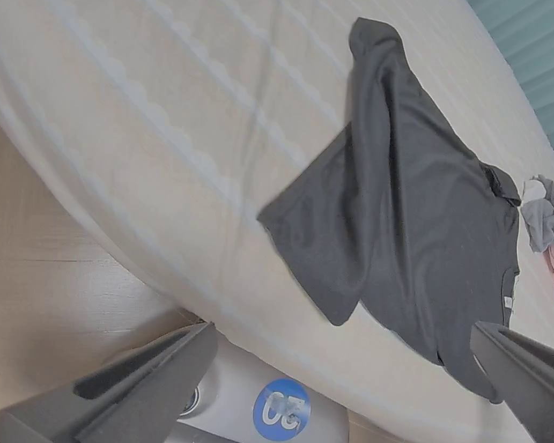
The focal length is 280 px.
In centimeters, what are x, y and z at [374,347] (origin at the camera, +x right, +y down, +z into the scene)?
(9.6, 13.4, 26.7)

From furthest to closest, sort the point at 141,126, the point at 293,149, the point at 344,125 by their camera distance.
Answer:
the point at 344,125 → the point at 293,149 → the point at 141,126

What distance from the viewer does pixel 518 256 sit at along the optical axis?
461mm

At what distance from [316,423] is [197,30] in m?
0.548

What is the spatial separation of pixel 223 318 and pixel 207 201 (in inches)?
3.90

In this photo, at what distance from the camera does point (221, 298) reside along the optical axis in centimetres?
23.0

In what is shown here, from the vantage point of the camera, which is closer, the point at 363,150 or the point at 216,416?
the point at 363,150

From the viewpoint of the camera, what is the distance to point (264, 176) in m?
0.249

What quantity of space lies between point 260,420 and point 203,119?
15.47 inches

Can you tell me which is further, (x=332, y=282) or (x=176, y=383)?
(x=332, y=282)

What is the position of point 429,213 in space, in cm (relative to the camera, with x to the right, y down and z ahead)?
(20.5, -0.8, 33.7)

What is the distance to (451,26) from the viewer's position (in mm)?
574

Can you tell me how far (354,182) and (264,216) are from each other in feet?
0.326

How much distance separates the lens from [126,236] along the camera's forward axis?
8.84 inches

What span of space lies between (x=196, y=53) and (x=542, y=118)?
1.926 metres

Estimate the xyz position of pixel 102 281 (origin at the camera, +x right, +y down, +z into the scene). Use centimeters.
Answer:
(-35.7, 12.4, 53.5)

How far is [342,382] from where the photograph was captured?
0.258 metres

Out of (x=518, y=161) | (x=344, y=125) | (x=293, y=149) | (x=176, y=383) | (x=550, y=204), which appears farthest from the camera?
(x=518, y=161)

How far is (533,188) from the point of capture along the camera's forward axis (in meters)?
0.531

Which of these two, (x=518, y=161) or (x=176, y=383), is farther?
(x=518, y=161)

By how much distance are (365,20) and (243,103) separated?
0.261 m

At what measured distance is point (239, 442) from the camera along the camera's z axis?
1.124ft

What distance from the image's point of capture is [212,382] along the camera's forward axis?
355 millimetres
